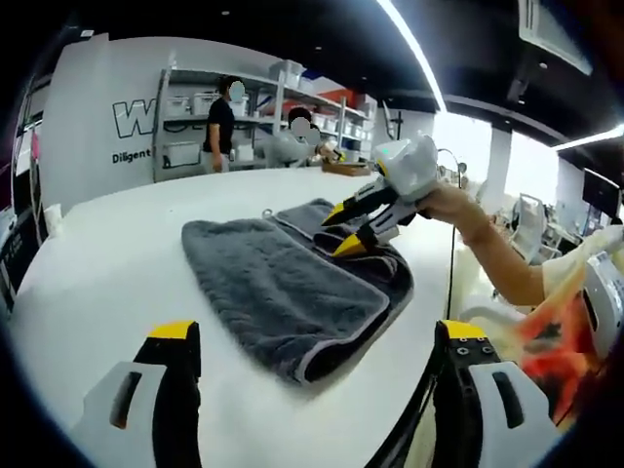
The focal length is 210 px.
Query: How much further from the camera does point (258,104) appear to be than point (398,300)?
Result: approximately 2.43 m
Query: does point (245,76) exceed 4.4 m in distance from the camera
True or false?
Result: false
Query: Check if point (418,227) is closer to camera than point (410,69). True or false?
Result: true
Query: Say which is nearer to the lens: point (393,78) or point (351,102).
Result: point (393,78)
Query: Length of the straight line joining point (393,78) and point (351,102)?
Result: approximately 1.26 m
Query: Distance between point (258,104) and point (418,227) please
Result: approximately 3.14 m
